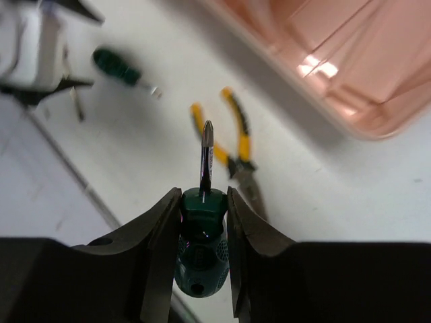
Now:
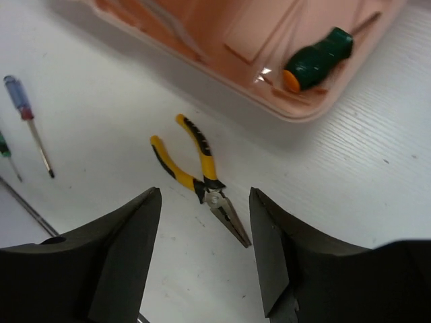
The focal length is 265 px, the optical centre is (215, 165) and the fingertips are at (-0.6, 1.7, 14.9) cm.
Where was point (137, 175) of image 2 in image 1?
[170, 137]
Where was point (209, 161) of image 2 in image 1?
[247, 142]
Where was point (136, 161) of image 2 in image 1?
[171, 123]
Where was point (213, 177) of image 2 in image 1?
[247, 159]
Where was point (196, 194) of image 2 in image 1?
[228, 168]
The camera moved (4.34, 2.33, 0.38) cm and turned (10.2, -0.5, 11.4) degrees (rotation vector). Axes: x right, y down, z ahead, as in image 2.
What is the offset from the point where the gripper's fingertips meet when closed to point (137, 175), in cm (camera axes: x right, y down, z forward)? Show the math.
Match in image 1: (170, 137)
Lens distortion: small
Without the rotation = (170, 137) rotated by (-10.2, 0.5, -11.4) degrees = (172, 193)
Parallax in x = 172 - 137 = 35 px
Pixels from centre = 172 - 215 = -43 px
Depth = (focal length · move right - pixels from centre · move ahead) / parallax = (265 · 4.34 - (-43) · 0.38) / 35 = (1150.1 - (-16.34)) / 35 = 1166.44 / 35 = 33.3 cm
Right of the camera = (x - centre x) · depth / focal length = (137 - 215) · 33.3 / 265 = -9.8 cm
Down from the camera = (y - centre y) · depth / focal length = (175 - 165) · 33.3 / 265 = 1.3 cm
Offset = (right, down, depth) - fingertips = (-9.8, 1.3, 33.3) - (-0.6, 1.7, 14.9) = (-9.2, -0.4, 18.4) cm
Is that point where the fingertips would close? no
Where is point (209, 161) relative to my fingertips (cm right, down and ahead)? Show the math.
Match in image 1: (247, 142)
Lens distortion: small
Without the rotation = (247, 142) rotated by (-10.2, 0.5, -11.4) degrees = (249, 183)
Parallax in x = 249 - 209 = 40 px
Pixels from centre = 249 - 215 = 34 px
Depth = (focal length · move right - pixels from centre · move ahead) / parallax = (265 · 4.34 - 34 · 0.38) / 40 = (1150.1 - 12.92) / 40 = 1137.18 / 40 = 28.4 cm
Right of the camera = (x - centre x) · depth / focal length = (209 - 215) · 28.4 / 265 = -0.6 cm
Down from the camera = (y - centre y) · depth / focal length = (161 - 165) · 28.4 / 265 = -0.4 cm
Offset = (right, down, depth) - fingertips = (-0.6, -0.4, 28.4) - (-0.6, 1.7, 14.9) = (0.0, -2.1, 13.5) cm
Is that point where the fingertips would close? no
